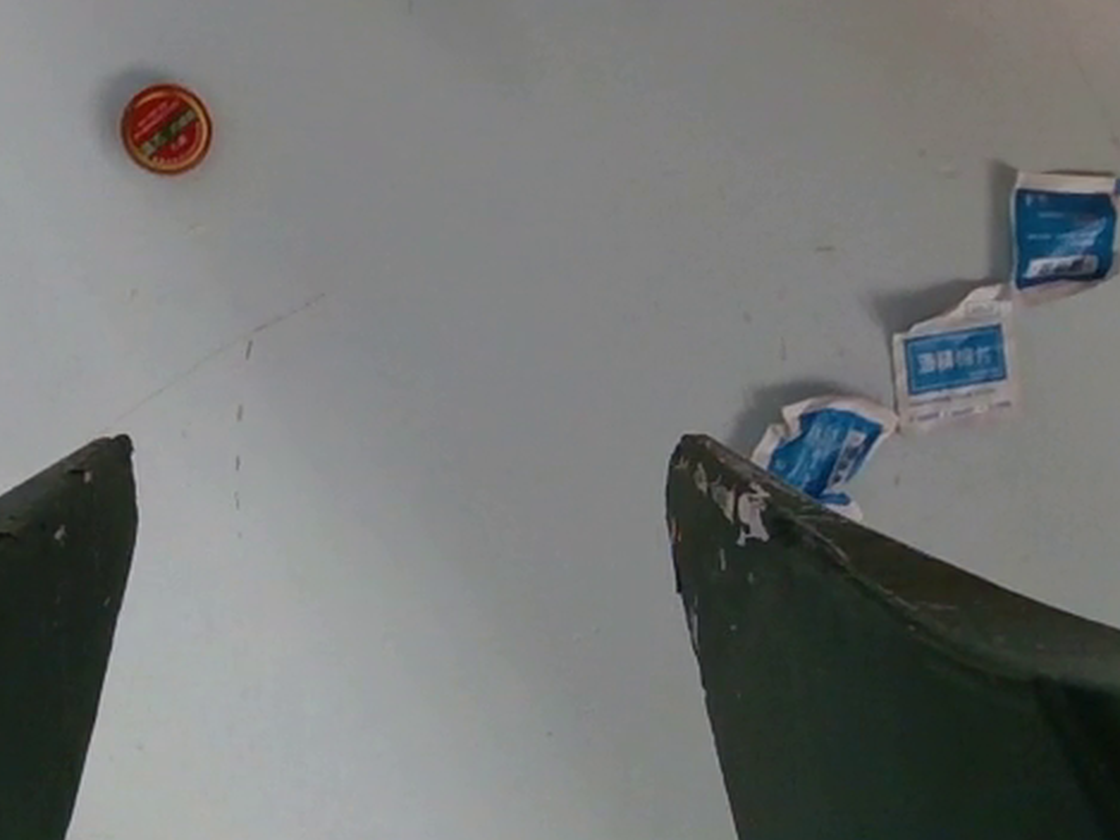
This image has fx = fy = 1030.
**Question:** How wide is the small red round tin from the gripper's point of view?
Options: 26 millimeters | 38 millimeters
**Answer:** 26 millimeters

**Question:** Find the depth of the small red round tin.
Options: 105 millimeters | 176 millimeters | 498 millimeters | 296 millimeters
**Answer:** 296 millimeters

